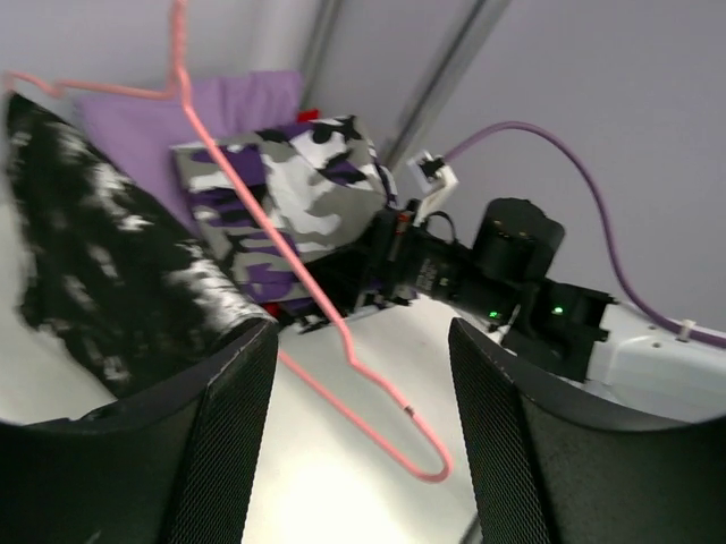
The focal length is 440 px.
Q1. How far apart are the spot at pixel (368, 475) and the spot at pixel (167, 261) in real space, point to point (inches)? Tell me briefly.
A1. About 15.7 inches apart.

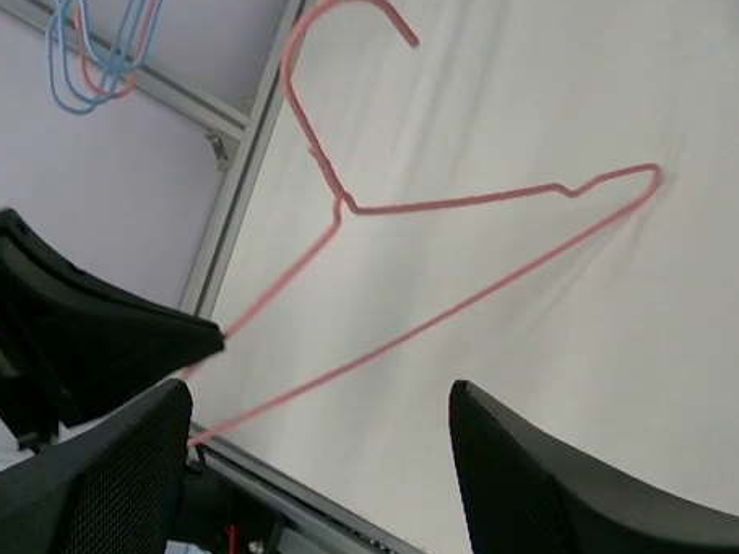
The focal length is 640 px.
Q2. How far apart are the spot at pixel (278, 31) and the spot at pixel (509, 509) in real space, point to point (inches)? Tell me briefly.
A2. About 37.9 inches apart.

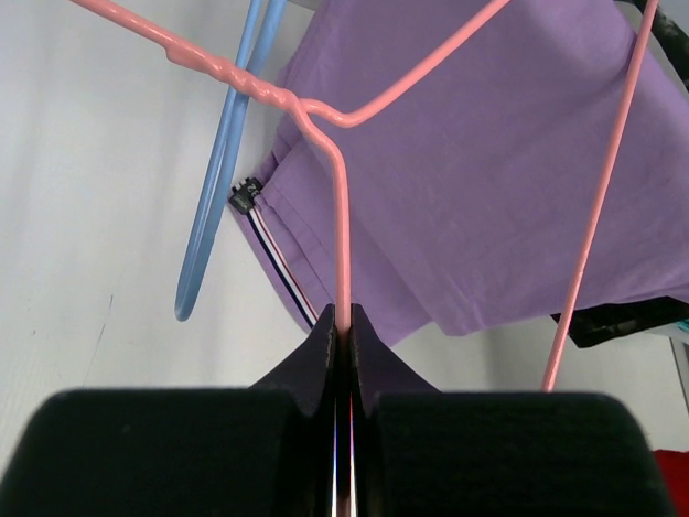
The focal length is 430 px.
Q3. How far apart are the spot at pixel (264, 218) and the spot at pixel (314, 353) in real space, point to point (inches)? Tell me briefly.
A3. About 12.8 inches apart.

